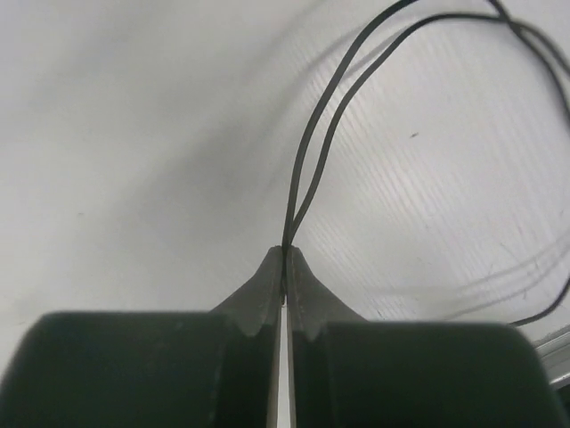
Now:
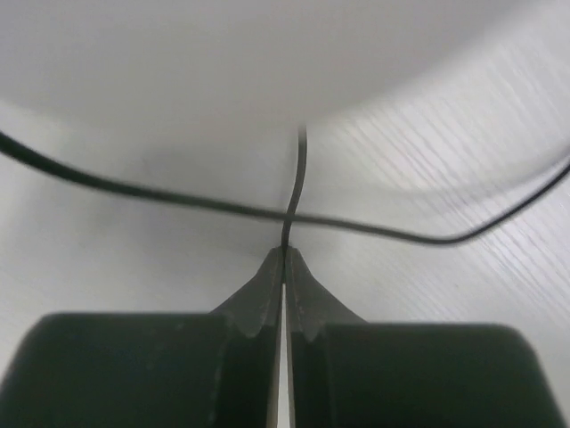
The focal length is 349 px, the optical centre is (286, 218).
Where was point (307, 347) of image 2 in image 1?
on the gripper
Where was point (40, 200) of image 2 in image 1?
out of view
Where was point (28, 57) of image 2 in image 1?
out of view
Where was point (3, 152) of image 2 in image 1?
out of view
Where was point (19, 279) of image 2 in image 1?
out of view
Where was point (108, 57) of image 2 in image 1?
out of view
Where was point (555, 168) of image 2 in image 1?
out of view
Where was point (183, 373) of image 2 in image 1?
on the gripper
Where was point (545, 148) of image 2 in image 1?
out of view
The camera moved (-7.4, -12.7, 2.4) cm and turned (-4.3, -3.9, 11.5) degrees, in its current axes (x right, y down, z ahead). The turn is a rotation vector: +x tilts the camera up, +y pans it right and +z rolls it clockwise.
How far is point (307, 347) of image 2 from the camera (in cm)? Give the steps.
In image 1: it moves with the camera, so can't triangulate
Depth: about 4.4 cm
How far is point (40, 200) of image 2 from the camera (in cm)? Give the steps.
In image 1: out of view, so can't triangulate
Depth: about 14.6 cm
